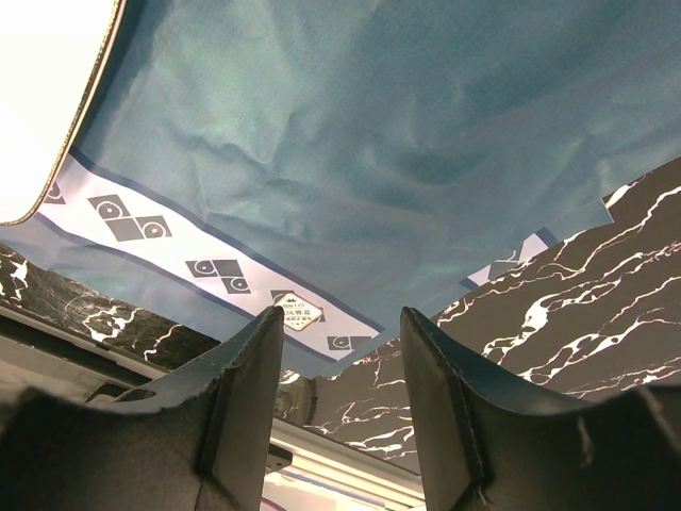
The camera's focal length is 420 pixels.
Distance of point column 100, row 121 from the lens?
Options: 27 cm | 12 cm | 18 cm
18 cm

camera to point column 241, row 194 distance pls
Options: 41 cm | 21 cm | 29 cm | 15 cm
21 cm

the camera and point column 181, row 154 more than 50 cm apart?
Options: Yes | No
No

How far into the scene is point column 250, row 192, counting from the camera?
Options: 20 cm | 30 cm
20 cm

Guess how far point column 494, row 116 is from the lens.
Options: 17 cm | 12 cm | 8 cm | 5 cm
17 cm

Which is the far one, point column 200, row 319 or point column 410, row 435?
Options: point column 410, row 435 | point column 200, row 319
point column 410, row 435

